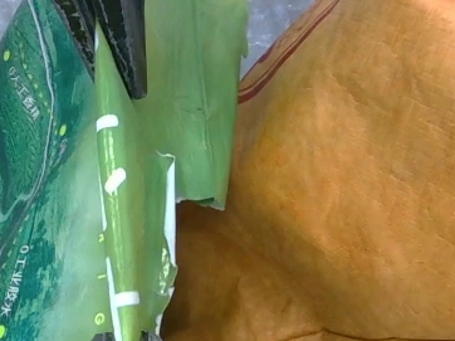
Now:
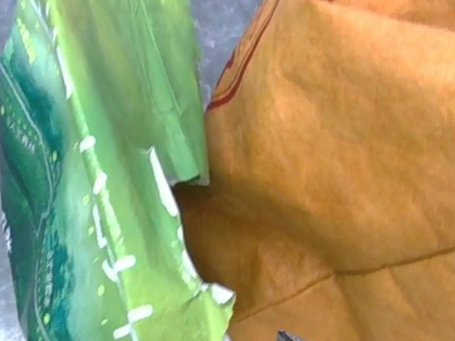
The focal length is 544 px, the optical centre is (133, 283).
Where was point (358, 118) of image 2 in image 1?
[420, 151]
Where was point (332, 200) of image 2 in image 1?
[354, 245]
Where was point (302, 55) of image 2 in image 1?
[368, 56]
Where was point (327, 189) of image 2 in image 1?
[352, 230]
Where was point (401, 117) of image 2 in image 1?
out of view
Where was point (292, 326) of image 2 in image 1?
out of view
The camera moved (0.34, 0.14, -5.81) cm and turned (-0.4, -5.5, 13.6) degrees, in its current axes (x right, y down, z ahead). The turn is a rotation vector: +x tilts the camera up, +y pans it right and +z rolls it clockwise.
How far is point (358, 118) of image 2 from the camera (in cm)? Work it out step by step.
Same point in image 1: (420, 151)
Lens distortion: small
With the camera's turn undone = (420, 151) rotated by (0.4, 5.5, -13.6) degrees = (448, 66)
Shift in x = 448 - 358 = 90 px
Pixels from centre = 448 - 133 = 315 px
Depth = (focal length * move right - pixels from centre * move ahead) / shift = (544 * 0.34 - 315 * (-5.81)) / 90 = (184.96 - (-1830.15)) / 90 = 2015.11 / 90 = 22.4 cm
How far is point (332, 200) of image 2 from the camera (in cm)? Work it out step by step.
Same point in image 1: (354, 245)
Lens distortion: small
With the camera's turn undone = (354, 245) rotated by (0.4, 5.5, -13.6) degrees = (401, 180)
Shift in x = 401 - 332 = 69 px
Pixels from centre = 401 - 133 = 268 px
Depth = (focal length * move right - pixels from centre * move ahead) / shift = (544 * 0.34 - 268 * (-5.81)) / 69 = (184.96 - (-1557.08)) / 69 = 1742.04 / 69 = 25.2 cm
